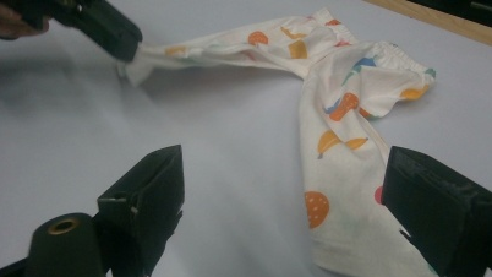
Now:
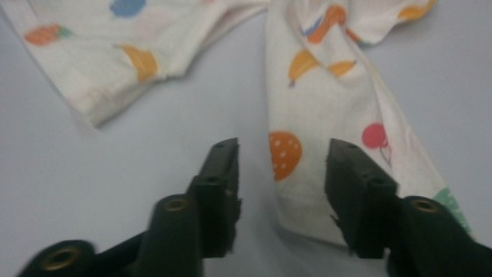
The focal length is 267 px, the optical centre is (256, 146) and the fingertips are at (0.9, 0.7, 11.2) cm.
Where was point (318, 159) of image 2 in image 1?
[341, 213]
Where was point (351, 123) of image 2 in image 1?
[366, 185]
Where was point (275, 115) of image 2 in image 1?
[309, 179]
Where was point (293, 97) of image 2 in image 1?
[321, 166]
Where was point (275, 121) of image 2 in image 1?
[309, 184]
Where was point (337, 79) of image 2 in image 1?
[353, 151]
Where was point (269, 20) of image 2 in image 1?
[302, 106]
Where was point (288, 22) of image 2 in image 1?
[315, 107]
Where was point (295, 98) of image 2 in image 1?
[323, 167]
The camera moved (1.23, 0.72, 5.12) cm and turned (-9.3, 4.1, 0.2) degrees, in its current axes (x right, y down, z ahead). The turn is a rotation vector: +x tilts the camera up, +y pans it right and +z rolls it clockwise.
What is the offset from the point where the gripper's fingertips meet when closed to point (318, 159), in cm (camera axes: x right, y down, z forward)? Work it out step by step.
Match in image 1: (341, 213)
Lens distortion: small
Corrected for the turn = (341, 213) rotated by (9.3, -4.1, -0.2) degrees = (319, 167)
Parallax in y = 167 - 159 = 8 px, too small to triangulate
Depth by eye ≈ 10.7 cm
Right of the camera = (x - centre x) × depth / focal length = (318 - 256) × 10.7 / 267 = 2.5 cm
Down from the camera = (y - centre y) × depth / focal length = (159 - 146) × 10.7 / 267 = 0.5 cm
Offset = (right, down, depth) - fingertips = (2.5, 0.5, 10.7) - (0.9, 0.7, 11.2) = (1.6, -0.2, -0.5) cm
Between the fingers? yes
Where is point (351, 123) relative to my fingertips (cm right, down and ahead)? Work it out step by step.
Match in image 1: (366, 185)
Lens distortion: small
Corrected for the turn = (366, 185) rotated by (9.3, -4.1, -0.2) degrees = (343, 141)
Parallax in y = 141 - 123 = 18 px
Pixels from centre = 141 - 146 = -5 px
Depth = (focal length × move down - pixels from centre × move ahead) / parallax = (267 × 0.72 - (-5) × 5.12) / 18 = (192.24 - (-25.6)) / 18 = 217.84 / 18 = 12.1 cm
Right of the camera = (x - centre x) × depth / focal length = (351 - 256) × 12.1 / 267 = 4.3 cm
Down from the camera = (y - centre y) × depth / focal length = (123 - 146) × 12.1 / 267 = -1.0 cm
Offset = (right, down, depth) - fingertips = (4.3, -1.0, 12.1) - (0.9, 0.7, 11.2) = (3.4, -1.7, 0.9) cm
Between the fingers? maybe
